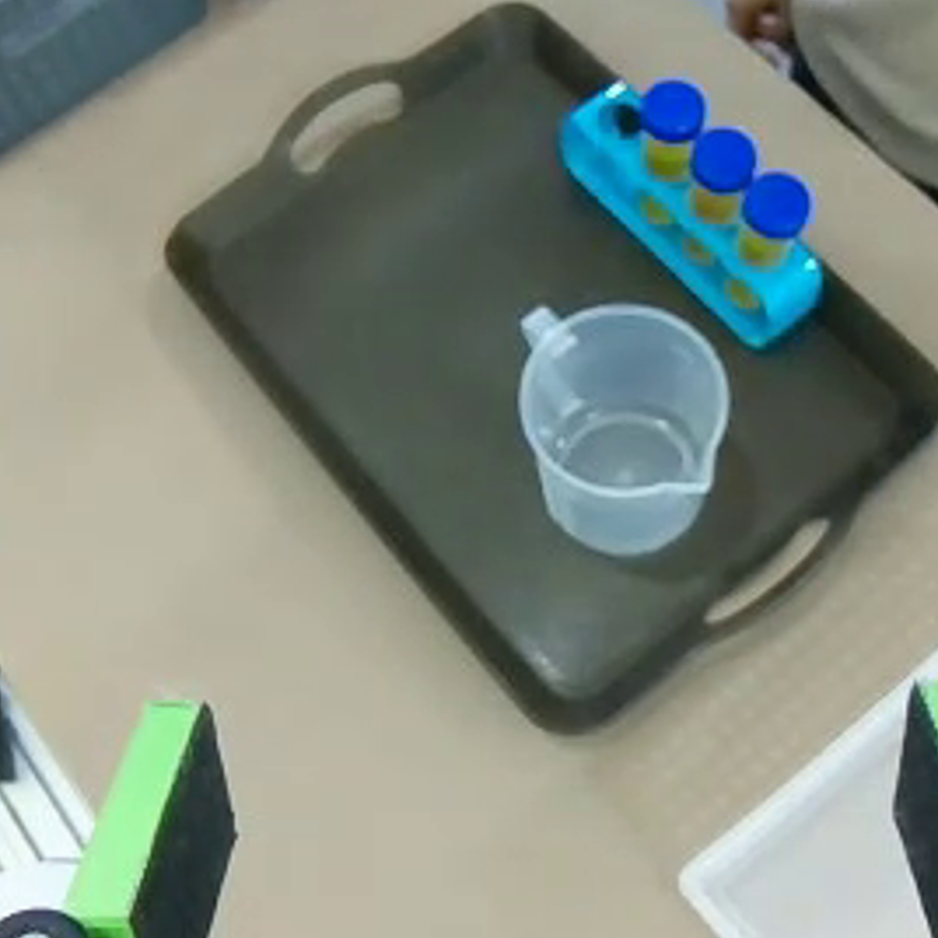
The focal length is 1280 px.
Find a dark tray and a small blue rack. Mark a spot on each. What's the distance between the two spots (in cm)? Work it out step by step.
Dark tray: pixel (369, 267), depth ≈ 75.0 cm
Small blue rack: pixel (757, 299), depth ≈ 67.2 cm
Offset in the image plane ≈ 21.9 cm
Depth offset = 75.0 − 67.2 = 7.8 cm
Total distance = √(offset in the image plane² + depth offset²) = √(21.9² + 7.8²) = 23.2 cm
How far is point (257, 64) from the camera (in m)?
0.83
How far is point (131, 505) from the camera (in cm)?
70.0
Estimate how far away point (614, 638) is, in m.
0.65
